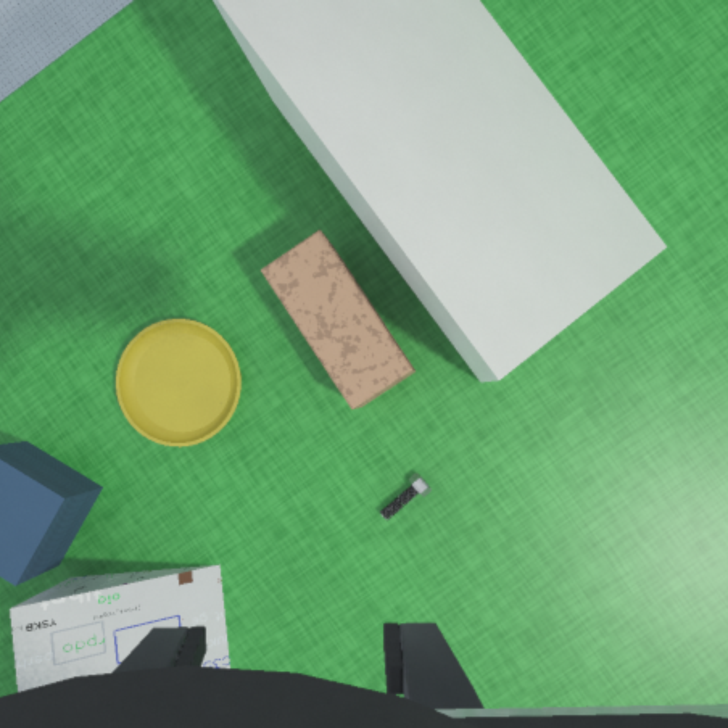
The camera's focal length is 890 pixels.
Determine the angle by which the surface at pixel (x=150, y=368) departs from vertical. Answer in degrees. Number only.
90
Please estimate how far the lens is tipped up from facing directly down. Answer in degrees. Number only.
5
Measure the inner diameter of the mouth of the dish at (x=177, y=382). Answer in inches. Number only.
2.2
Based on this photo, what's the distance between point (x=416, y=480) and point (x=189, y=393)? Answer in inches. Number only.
4.4
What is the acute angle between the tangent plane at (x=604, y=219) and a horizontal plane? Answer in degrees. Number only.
53
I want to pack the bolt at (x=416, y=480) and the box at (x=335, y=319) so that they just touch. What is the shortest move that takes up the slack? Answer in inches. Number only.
1.5
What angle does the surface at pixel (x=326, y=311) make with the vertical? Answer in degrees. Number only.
90
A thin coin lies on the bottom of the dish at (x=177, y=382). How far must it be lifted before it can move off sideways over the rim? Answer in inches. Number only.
0.3
